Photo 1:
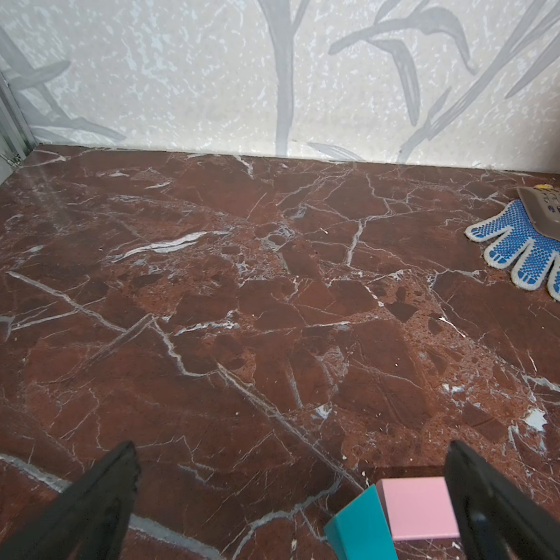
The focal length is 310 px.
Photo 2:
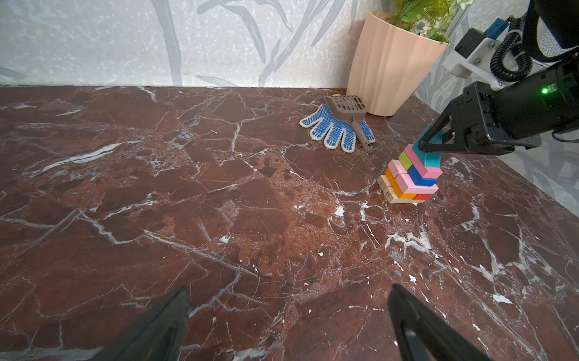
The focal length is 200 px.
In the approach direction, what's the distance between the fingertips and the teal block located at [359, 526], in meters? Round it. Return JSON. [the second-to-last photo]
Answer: {"answer_m": 0.04}
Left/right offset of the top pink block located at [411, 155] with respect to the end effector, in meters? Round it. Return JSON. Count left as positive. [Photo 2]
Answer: {"left_m": -0.21}
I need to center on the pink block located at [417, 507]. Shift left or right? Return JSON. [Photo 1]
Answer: {"answer": "right"}
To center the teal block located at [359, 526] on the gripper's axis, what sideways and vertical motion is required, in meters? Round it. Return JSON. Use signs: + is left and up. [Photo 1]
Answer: {"left_m": -0.04, "up_m": -0.11}
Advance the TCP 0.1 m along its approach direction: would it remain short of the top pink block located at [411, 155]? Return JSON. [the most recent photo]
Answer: {"answer": true}
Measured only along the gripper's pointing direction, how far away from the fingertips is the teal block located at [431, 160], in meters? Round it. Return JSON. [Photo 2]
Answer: {"answer_m": 0.23}
